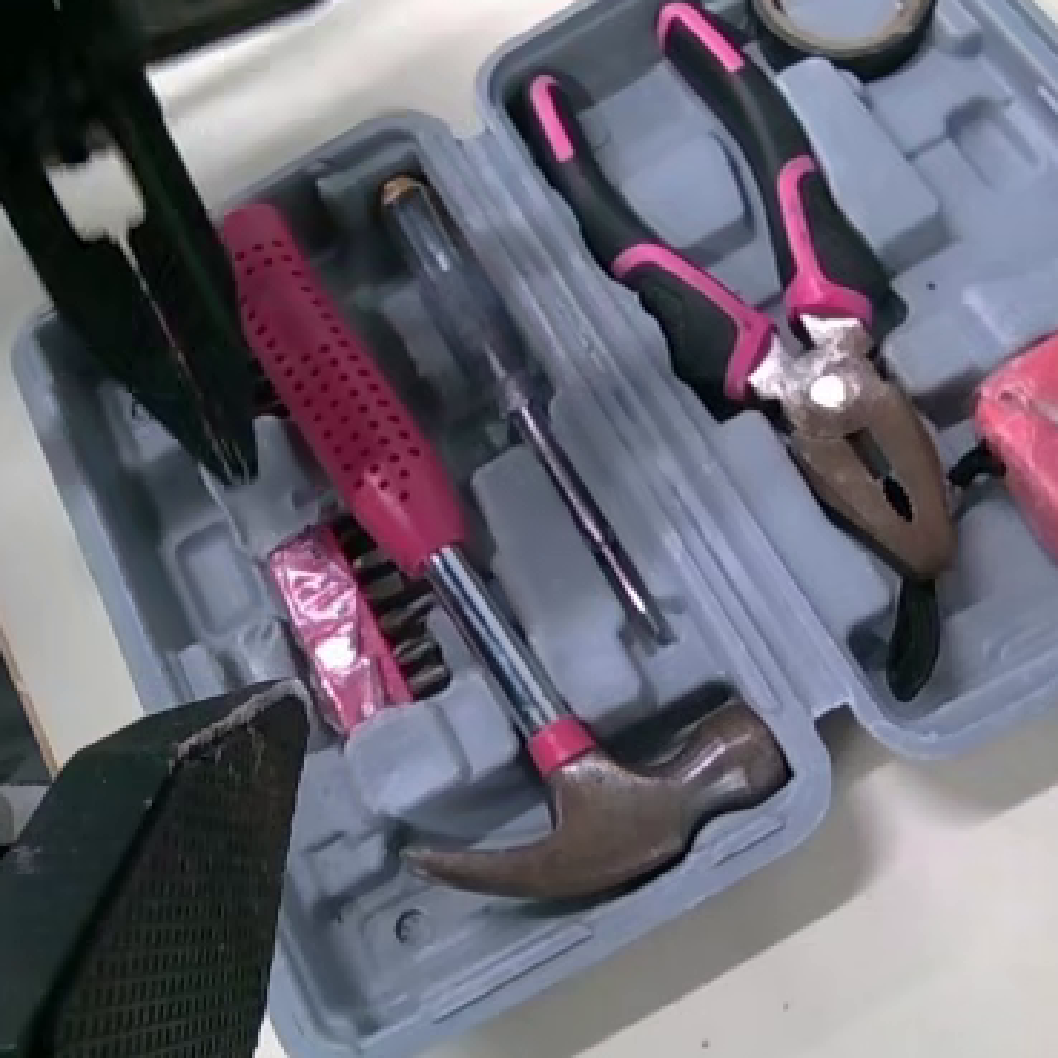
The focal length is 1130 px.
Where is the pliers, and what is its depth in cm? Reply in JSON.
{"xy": [861, 442], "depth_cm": 23.6}
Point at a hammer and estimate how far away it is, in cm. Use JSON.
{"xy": [626, 821], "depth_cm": 21.9}
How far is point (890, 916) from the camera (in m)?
0.222
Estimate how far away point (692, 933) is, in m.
0.222
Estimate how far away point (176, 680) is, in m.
0.247
